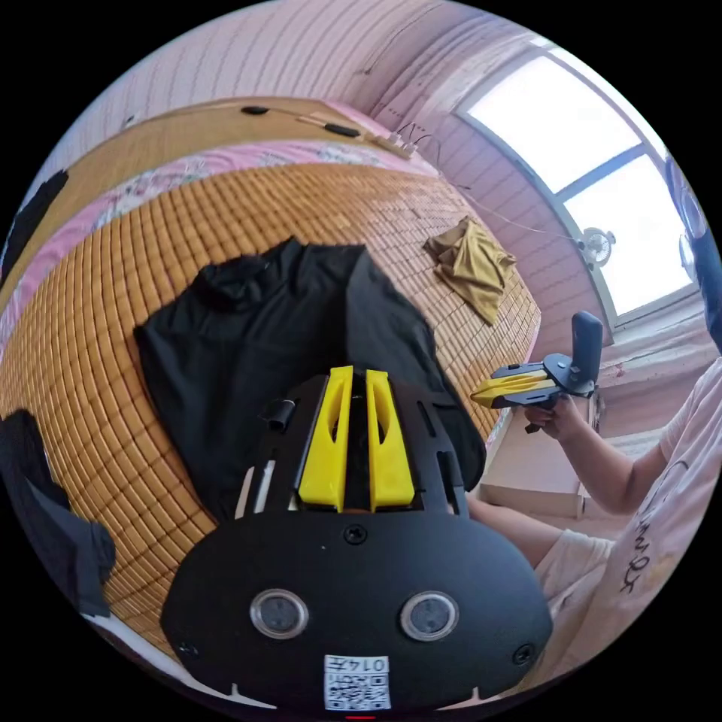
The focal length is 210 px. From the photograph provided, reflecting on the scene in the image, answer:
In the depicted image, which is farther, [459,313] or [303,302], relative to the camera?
[459,313]

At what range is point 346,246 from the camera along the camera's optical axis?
1.160 ft

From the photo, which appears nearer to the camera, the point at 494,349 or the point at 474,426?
the point at 474,426

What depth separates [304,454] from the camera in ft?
0.23

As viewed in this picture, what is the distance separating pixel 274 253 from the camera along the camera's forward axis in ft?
0.94

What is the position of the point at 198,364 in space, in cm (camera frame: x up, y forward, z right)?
(0.5, 20.7, -19.6)

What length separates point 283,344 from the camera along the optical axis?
26.8cm

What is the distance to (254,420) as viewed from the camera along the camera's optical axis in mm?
228

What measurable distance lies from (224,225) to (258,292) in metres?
0.17

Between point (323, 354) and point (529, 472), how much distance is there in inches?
52.85

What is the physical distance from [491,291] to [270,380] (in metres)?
0.56

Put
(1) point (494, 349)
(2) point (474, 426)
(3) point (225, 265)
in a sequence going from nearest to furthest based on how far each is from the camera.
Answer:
(3) point (225, 265) < (2) point (474, 426) < (1) point (494, 349)

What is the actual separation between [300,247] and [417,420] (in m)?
0.34

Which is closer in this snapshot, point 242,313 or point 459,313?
point 242,313

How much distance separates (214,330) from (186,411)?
104 mm

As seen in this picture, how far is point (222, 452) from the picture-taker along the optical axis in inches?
7.81

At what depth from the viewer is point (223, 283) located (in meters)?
0.23

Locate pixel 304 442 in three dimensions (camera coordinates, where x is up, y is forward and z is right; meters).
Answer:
(-0.028, 0.075, -0.022)

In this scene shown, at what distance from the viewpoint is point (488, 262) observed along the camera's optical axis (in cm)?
48.7

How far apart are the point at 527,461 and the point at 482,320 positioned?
1092mm

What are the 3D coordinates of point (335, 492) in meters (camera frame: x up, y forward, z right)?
(-0.039, 0.061, -0.009)

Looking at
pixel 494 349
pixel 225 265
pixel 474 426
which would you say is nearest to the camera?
pixel 225 265

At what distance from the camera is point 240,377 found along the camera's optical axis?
230 millimetres
